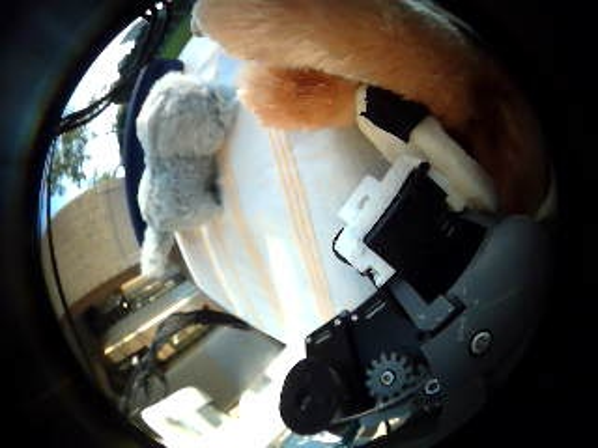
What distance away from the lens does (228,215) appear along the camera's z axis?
5.31 inches

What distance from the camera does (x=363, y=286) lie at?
0.08 meters

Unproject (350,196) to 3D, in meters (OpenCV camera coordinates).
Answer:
(0.027, -0.012, 0.069)

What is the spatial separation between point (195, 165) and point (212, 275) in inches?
9.06

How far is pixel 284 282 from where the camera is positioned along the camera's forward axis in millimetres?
121

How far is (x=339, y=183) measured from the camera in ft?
0.23

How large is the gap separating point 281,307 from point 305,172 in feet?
0.46

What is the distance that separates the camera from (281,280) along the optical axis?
0.404ft

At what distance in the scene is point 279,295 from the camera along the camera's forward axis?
134 mm

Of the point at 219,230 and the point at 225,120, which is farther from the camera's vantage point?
the point at 219,230

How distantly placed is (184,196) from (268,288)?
0.12 metres

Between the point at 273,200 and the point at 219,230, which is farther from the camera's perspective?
the point at 219,230

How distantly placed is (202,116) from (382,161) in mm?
117

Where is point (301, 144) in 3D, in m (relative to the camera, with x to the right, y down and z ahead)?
(0.003, -0.043, 0.073)

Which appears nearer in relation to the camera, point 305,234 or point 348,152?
point 348,152

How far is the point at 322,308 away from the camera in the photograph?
0.11 m

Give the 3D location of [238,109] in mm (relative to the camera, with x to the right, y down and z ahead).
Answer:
(-47, -89, 88)

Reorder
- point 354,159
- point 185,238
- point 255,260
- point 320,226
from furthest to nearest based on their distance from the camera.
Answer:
point 185,238
point 255,260
point 320,226
point 354,159

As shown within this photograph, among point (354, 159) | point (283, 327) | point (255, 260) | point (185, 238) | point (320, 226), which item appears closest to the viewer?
point (354, 159)

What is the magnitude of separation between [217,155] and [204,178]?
0.03 metres

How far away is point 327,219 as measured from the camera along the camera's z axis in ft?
0.26

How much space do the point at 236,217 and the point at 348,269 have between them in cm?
10.7

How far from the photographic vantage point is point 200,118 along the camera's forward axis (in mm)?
72
